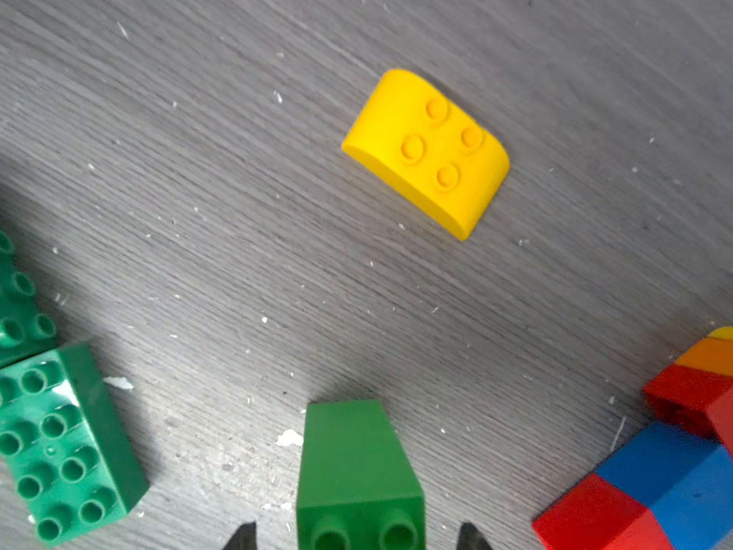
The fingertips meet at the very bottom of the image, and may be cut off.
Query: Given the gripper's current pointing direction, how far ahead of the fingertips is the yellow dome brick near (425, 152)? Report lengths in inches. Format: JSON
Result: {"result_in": 3.5}
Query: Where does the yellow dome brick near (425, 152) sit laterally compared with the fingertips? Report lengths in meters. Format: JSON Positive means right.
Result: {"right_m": 0.020}
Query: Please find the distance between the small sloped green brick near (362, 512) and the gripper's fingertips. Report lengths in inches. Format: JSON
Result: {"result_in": 0.5}
